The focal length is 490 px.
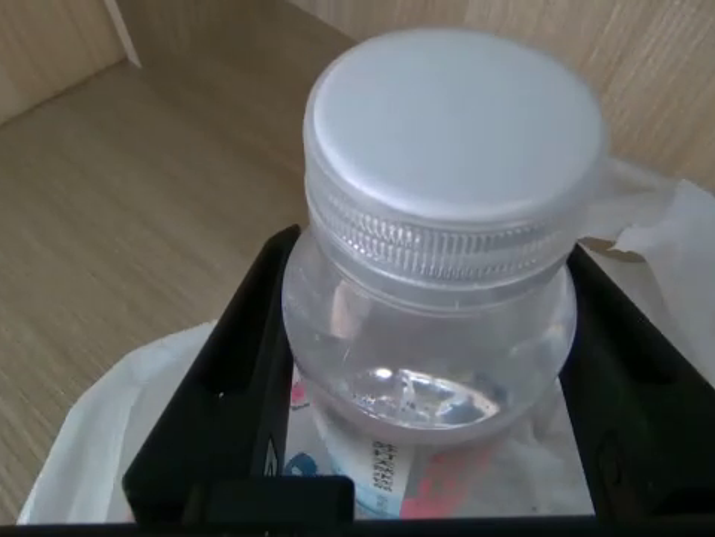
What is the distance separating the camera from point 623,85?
0.892 ft

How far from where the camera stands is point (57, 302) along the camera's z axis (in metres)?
0.269

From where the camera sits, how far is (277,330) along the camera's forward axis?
0.092 metres

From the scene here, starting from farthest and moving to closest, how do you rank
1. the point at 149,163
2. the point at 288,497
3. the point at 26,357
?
the point at 149,163 → the point at 26,357 → the point at 288,497

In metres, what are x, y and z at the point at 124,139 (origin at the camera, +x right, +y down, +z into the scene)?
(-0.154, -0.086, 0.325)

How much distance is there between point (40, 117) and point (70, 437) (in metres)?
0.289

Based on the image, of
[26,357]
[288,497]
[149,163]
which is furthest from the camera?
[149,163]

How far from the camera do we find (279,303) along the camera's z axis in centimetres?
9.7

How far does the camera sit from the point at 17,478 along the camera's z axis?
0.227m

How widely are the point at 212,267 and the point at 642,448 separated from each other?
0.248 m

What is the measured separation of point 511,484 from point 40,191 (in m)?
0.314

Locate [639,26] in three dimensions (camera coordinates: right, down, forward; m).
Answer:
(0.147, -0.126, 0.246)

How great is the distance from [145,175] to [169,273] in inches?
2.98

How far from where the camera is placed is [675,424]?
70 millimetres

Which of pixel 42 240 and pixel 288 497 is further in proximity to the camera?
pixel 42 240

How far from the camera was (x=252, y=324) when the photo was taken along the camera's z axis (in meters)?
0.094

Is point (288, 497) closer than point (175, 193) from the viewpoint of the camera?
Yes

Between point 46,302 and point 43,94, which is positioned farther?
point 43,94

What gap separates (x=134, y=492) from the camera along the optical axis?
0.067m

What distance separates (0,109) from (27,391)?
194mm

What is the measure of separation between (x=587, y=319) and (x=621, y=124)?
24.5cm

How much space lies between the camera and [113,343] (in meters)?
0.259

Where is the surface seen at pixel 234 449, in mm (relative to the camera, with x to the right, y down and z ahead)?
(-18, 27, 72)
